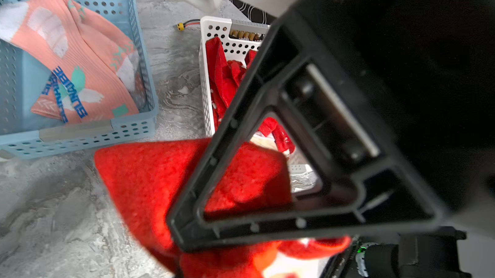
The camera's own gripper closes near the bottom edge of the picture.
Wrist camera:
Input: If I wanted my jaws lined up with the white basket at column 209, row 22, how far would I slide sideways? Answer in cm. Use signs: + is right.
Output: -1.7
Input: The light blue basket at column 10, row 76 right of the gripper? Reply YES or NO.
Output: NO
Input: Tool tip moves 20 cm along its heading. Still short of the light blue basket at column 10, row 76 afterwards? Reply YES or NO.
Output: YES
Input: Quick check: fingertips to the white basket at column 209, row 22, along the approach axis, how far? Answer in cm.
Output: 39.6
